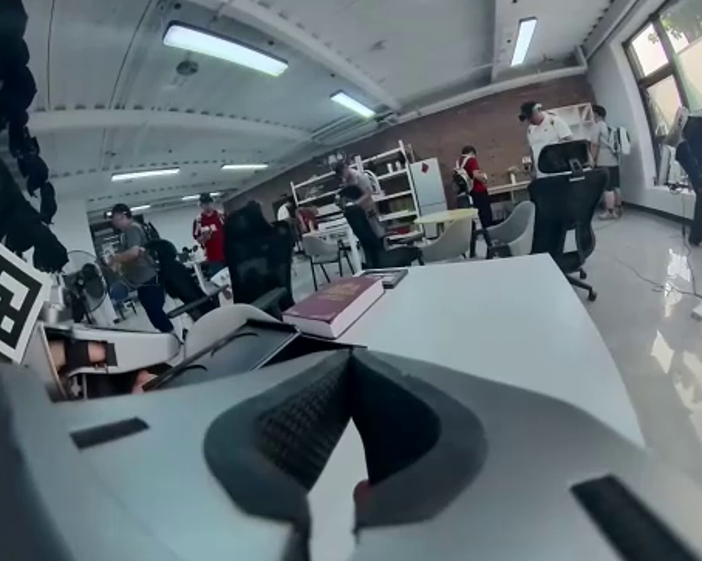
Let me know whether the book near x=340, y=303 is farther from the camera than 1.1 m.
No
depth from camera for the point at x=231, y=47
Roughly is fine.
1.1 m
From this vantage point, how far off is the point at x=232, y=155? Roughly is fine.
4.1 m
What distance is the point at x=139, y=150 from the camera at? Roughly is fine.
2.7 m
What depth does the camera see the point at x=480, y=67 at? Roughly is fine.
2.4 m
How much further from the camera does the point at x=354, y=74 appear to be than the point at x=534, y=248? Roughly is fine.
1.0 m
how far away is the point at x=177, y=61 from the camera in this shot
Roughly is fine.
1.3 m
